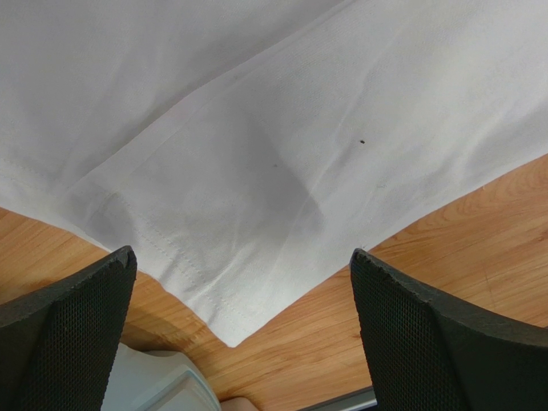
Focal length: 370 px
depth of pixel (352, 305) approximately 23 cm
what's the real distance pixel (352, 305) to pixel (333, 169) approximately 11 cm
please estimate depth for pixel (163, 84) approximately 13 cm
